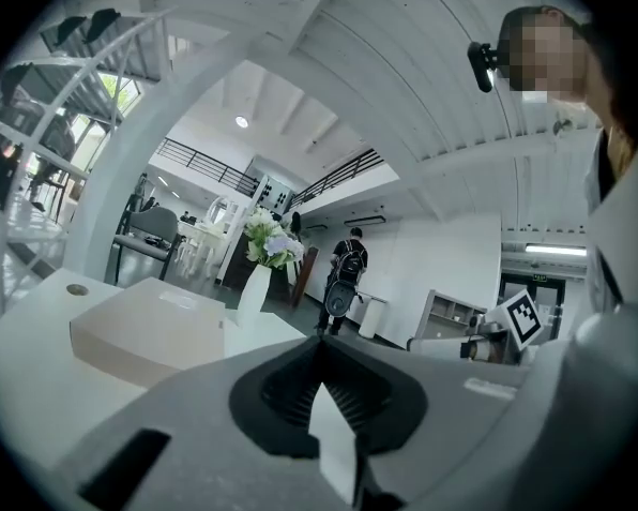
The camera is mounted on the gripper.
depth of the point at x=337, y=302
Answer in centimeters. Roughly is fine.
~196 centimeters

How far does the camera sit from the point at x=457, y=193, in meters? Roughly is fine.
~1.94 meters

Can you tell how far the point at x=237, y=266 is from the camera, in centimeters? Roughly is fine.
~268 centimeters

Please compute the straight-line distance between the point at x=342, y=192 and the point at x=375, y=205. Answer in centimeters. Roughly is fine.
~75 centimeters

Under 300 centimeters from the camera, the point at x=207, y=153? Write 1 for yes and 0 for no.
0

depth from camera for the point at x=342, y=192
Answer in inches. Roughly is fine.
~124 inches

